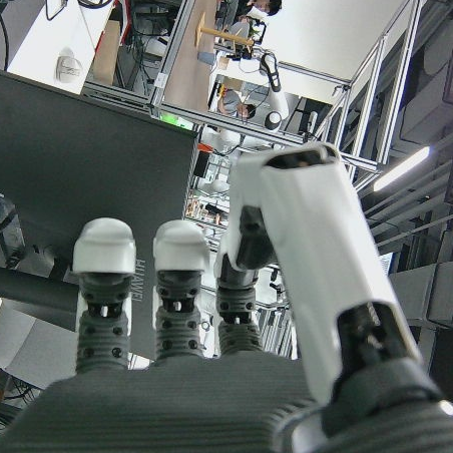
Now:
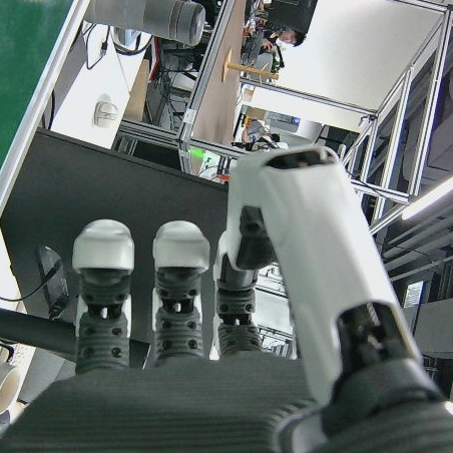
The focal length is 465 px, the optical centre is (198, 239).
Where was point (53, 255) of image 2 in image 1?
[7, 203]
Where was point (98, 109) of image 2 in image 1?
[60, 63]
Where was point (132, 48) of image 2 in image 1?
[96, 1]
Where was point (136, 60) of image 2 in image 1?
[101, 15]
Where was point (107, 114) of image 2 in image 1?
[70, 69]
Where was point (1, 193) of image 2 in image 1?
out of view
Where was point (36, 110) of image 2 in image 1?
out of view
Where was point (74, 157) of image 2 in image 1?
[22, 96]
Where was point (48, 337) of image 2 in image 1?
[2, 284]
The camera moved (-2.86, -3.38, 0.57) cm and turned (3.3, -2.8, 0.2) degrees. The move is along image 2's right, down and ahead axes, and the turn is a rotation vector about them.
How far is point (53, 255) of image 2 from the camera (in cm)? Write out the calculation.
In image 1: (7, 203)
Lens distortion: small
Corrected for the turn = (7, 203) rotated by (-3.3, 2.8, -0.2) degrees = (33, 231)
Parallax in y = 231 − 255 = -24 px
Pixels from centre = 231 − 239 = -8 px
Depth = (focal length × move down − pixels from centre × move ahead) / parallax = (465 × (-3.38) − (-8) × 0.57) / (-24) = (-1571.7 − (-4.56)) / (-24) = -1567.14 / (-24) = 65.3 cm
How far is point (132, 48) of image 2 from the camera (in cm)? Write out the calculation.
In image 1: (96, 1)
Lens distortion: small
Corrected for the turn = (96, 1) rotated by (-3.3, 2.8, -0.2) degrees = (121, 36)
Parallax in y = 36 − 48 = -12 px
Pixels from centre = 36 − 239 = -203 px
Depth = (focal length × move down − pixels from centre × move ahead) / parallax = (465 × (-3.38) − (-203) × 0.57) / (-12) = (-1571.7 − (-115.71)) / (-12) = -1455.99 / (-12) = 121.3 cm
